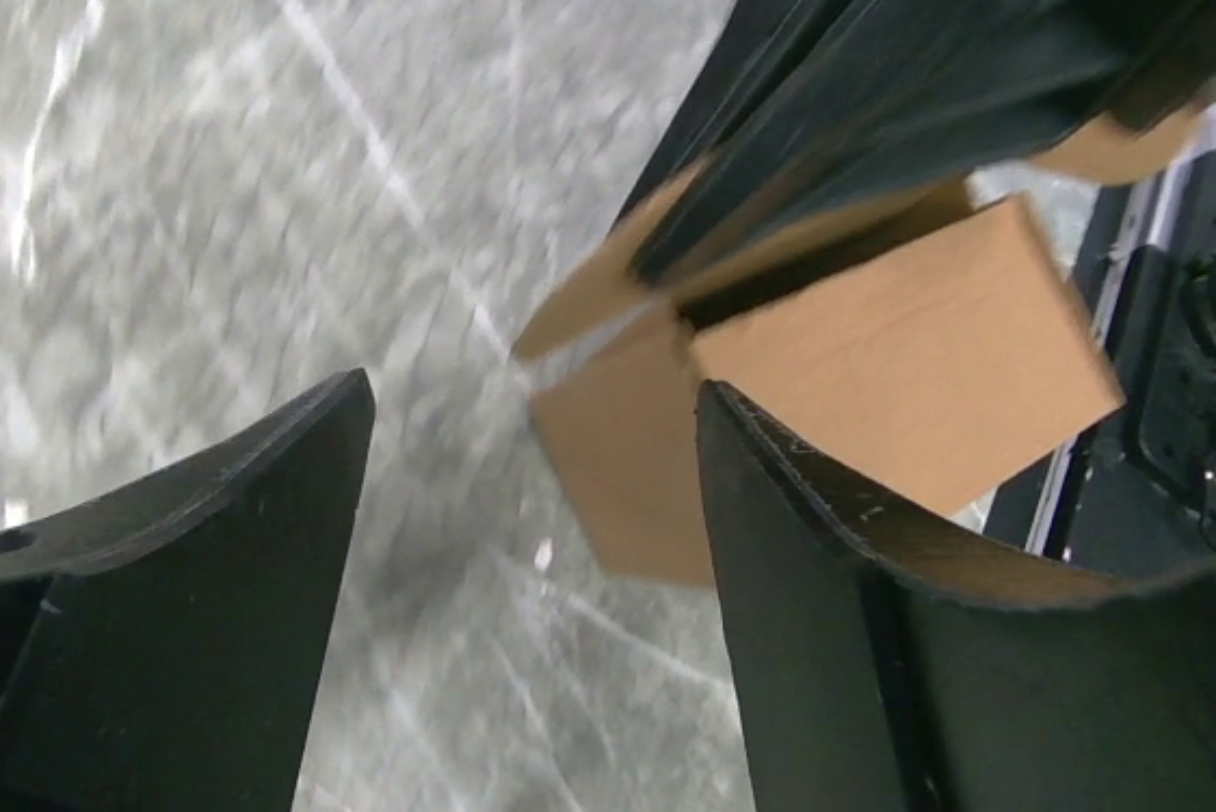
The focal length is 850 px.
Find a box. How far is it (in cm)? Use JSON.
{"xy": [909, 330], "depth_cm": 19.0}
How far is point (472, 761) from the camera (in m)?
0.229
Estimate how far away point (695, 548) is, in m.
0.209
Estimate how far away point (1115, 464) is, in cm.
34.1
